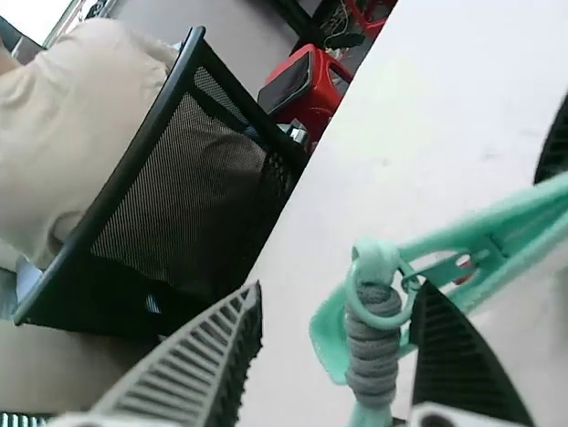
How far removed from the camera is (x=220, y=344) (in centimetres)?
9.9

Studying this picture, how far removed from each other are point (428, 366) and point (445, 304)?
0.078 feet

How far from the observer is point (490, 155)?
33.2 cm

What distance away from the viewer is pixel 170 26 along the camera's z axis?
1930 millimetres

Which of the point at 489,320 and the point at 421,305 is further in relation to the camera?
the point at 489,320

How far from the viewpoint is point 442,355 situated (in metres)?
0.09

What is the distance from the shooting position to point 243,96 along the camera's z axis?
712 mm

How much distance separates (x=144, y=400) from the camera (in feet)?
0.27

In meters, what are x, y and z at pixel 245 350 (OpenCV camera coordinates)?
(-0.010, 0.036, 0.108)

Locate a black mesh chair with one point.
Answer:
(176, 203)

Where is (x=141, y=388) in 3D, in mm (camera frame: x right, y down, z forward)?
(-29, 35, 84)

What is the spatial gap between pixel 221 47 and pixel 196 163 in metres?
1.57

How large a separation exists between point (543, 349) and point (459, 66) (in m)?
0.27

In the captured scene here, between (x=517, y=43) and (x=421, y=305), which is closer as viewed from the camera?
(x=421, y=305)

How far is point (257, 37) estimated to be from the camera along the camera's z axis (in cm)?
216.6

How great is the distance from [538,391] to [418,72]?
31.2cm

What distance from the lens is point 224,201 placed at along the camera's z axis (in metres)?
0.74

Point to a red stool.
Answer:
(299,84)

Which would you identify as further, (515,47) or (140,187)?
(140,187)
